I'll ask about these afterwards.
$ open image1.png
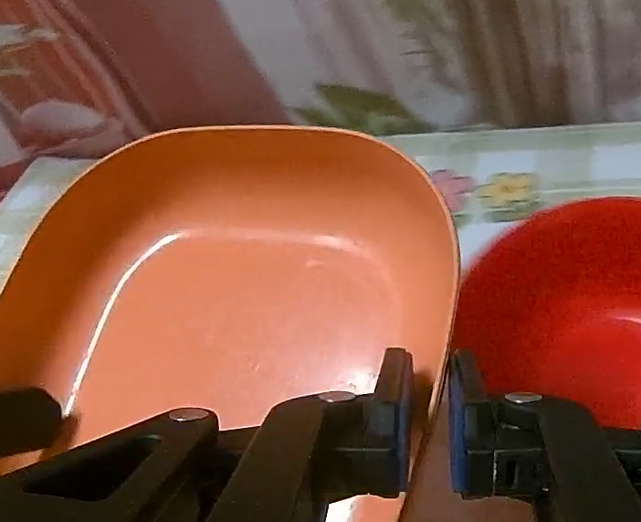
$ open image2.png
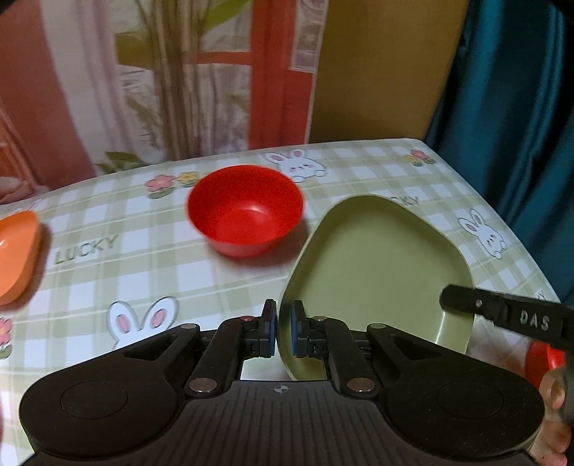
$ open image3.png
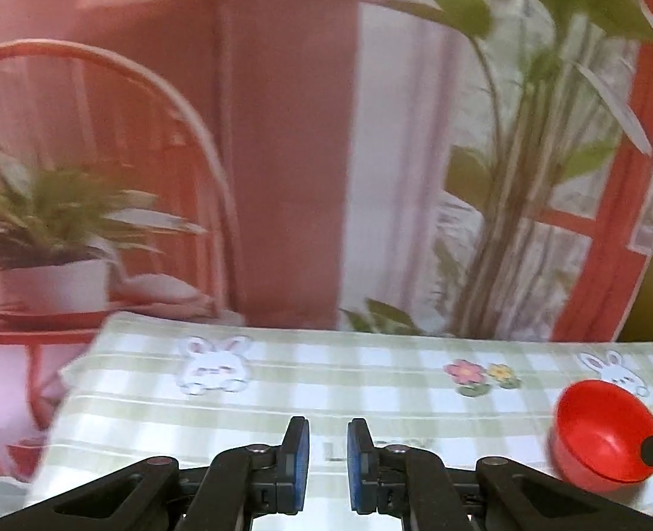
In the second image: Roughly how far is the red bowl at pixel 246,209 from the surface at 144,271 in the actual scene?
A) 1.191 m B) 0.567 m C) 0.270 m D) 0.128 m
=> D
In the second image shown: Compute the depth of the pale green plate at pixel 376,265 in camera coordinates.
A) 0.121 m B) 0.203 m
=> B
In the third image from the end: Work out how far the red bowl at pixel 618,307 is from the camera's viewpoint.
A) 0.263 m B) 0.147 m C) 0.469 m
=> A
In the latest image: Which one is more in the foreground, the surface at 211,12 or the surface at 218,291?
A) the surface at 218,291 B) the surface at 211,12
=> B
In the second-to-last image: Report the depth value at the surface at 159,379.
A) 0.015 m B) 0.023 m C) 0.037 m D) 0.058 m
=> D
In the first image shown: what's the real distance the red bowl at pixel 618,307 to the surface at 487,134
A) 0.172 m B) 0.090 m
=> A
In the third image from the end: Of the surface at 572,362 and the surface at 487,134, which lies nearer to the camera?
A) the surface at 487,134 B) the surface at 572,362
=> B
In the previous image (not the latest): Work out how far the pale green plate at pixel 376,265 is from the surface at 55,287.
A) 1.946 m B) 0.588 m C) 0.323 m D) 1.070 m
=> C
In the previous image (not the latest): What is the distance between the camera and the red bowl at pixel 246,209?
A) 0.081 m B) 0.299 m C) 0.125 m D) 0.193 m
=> B
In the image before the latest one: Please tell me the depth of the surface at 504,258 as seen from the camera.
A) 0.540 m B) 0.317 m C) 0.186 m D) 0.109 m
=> B
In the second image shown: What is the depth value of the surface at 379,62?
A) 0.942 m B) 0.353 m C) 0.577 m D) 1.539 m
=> B
